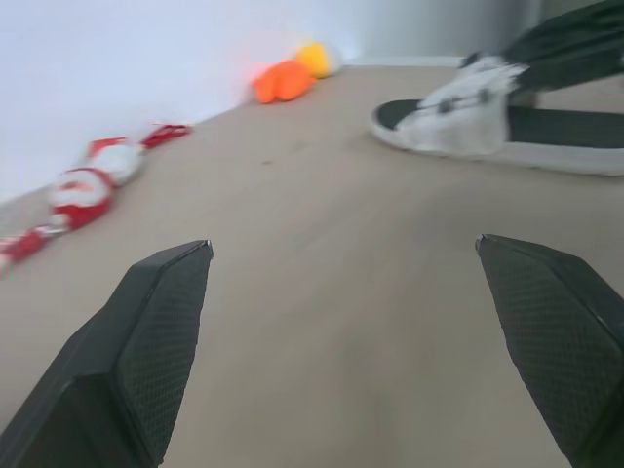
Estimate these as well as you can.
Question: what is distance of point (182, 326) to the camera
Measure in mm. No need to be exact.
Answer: 80 millimetres.

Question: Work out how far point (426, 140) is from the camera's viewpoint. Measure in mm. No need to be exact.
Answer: 381 millimetres.

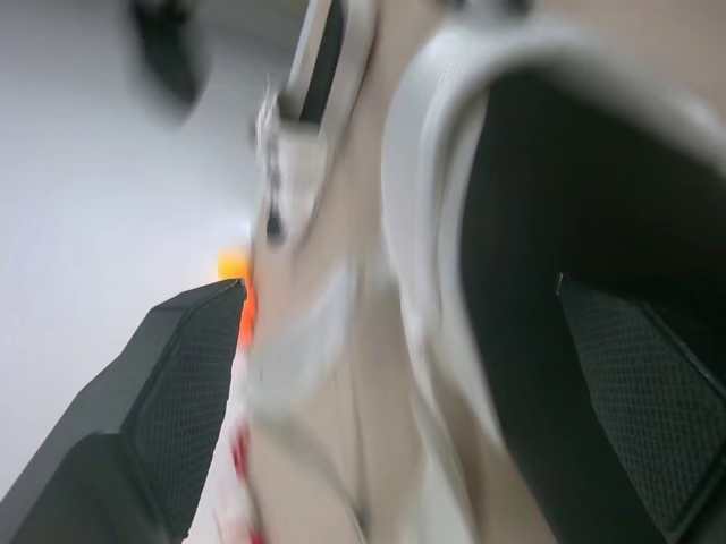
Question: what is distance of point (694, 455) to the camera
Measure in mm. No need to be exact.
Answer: 60 millimetres.

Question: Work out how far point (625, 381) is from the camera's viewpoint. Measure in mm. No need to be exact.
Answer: 74 millimetres.

